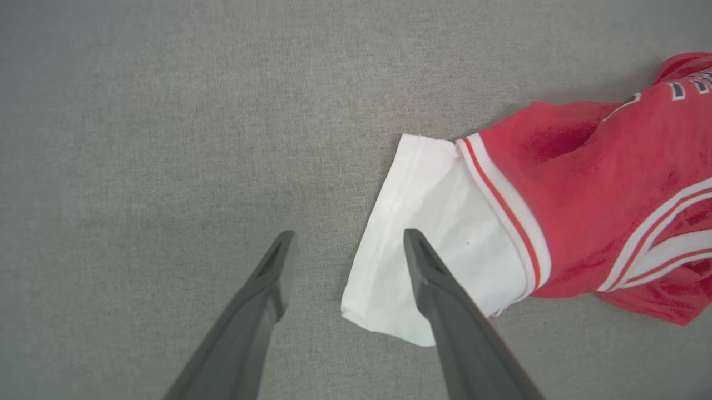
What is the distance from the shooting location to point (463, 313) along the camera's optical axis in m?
0.07

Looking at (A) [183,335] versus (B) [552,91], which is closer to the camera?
(A) [183,335]

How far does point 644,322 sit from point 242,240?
32.0 centimetres

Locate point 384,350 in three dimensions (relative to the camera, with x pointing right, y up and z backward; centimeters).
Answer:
(2.1, -11.1, -18.7)

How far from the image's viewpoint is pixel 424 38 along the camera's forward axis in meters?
0.23

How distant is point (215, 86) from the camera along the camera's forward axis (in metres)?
0.21

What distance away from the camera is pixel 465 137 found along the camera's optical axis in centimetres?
20.0

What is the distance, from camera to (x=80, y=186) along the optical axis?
18.8cm

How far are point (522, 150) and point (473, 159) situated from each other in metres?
0.04

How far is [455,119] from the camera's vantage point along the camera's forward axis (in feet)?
0.70

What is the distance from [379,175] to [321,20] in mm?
145

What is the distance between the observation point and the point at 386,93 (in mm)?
215

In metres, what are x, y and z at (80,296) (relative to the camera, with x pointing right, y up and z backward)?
(-0.187, -0.073, -0.178)

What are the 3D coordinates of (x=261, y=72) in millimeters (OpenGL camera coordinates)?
(-73, 93, -213)

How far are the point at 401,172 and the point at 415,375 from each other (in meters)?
0.14

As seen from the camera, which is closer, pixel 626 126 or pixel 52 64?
pixel 626 126

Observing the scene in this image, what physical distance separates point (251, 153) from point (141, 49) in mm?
133

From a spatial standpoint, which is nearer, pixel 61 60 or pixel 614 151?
pixel 614 151

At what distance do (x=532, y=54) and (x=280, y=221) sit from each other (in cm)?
25.4

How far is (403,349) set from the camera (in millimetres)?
188

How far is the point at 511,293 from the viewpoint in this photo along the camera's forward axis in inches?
6.21
